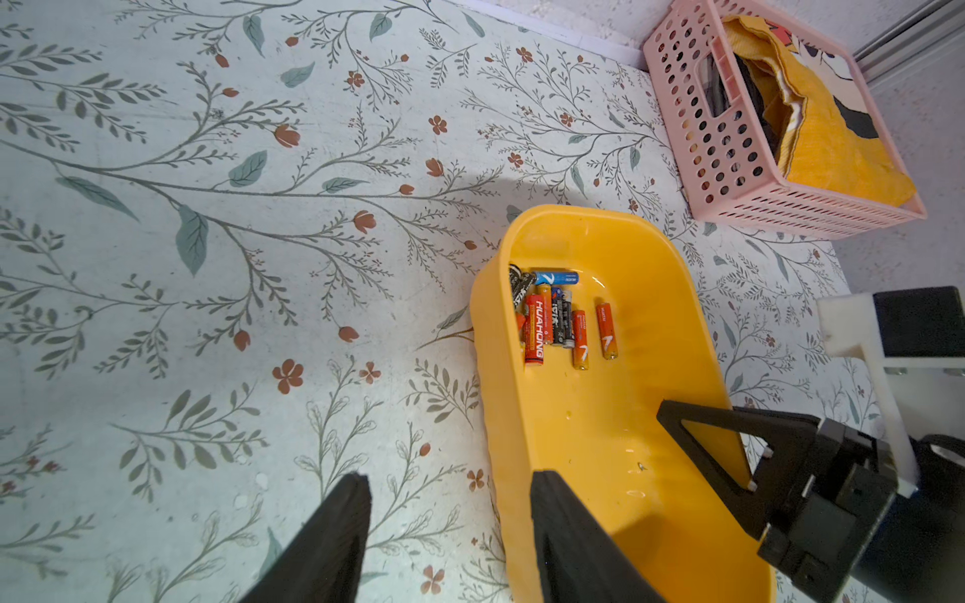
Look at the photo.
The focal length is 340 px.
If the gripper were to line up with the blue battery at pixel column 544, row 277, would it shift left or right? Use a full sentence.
Horizontally, the blue battery at pixel column 544, row 277 is offset from the gripper to the right.
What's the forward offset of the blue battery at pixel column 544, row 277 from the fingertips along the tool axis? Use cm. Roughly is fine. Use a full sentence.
The forward distance from the fingertips along the gripper's pointing direction to the blue battery at pixel column 544, row 277 is 17 cm.
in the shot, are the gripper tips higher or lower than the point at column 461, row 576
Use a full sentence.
The gripper tips are higher in the shot.
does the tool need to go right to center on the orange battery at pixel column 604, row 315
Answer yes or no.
yes
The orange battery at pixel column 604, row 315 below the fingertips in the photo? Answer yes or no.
No.
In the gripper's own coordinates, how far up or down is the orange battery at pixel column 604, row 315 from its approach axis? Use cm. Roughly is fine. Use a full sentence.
The gripper's vertical error to the orange battery at pixel column 604, row 315, expressed in its own frame, is 5 cm down.
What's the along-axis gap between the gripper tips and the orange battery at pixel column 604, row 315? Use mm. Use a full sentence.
The approach-axis offset between the TCP and the orange battery at pixel column 604, row 315 is 173 mm.
